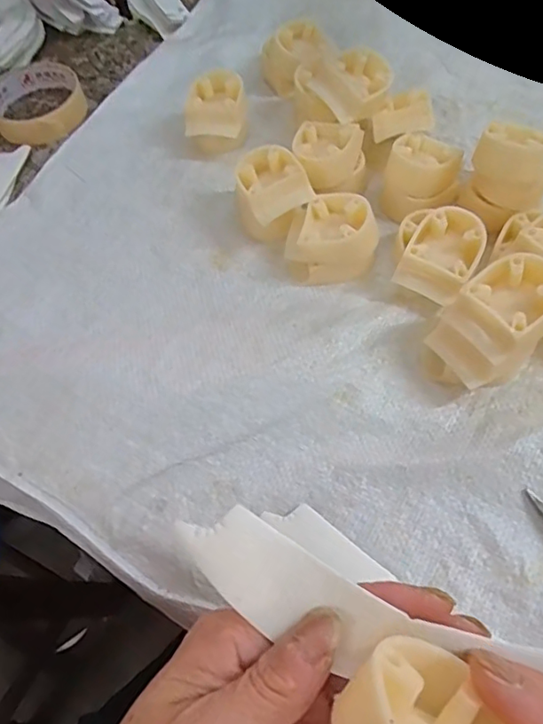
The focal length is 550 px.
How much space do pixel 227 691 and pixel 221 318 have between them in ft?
0.850

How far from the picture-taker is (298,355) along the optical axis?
1.171 ft

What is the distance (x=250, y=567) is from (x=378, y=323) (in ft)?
0.756

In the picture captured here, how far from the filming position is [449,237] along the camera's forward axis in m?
0.370

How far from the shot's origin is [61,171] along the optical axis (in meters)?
0.474

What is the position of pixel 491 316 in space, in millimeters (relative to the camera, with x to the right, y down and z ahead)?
(126, -26, 313)

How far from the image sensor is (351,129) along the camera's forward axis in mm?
418

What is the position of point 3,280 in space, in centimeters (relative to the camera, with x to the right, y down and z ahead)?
(-20.0, -6.0, 40.6)

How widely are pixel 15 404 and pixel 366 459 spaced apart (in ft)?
0.743

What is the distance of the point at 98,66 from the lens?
554mm

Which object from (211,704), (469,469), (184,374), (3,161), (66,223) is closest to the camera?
(211,704)

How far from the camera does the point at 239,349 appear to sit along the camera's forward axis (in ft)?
1.197

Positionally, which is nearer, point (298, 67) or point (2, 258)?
point (2, 258)

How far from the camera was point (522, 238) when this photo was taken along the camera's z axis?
361 mm

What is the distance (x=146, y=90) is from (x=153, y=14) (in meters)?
0.112

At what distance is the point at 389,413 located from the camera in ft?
1.127

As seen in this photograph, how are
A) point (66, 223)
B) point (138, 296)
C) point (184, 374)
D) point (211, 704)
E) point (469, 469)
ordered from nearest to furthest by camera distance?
point (211, 704)
point (469, 469)
point (184, 374)
point (138, 296)
point (66, 223)

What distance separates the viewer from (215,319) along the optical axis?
386 millimetres

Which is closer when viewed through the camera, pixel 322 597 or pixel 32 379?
pixel 322 597

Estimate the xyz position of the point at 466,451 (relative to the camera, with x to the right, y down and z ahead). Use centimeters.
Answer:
(11.5, 5.3, 32.3)

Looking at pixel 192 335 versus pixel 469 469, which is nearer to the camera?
pixel 469 469

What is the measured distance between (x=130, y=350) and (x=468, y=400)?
0.224 meters

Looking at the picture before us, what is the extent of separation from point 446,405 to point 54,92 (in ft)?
1.583
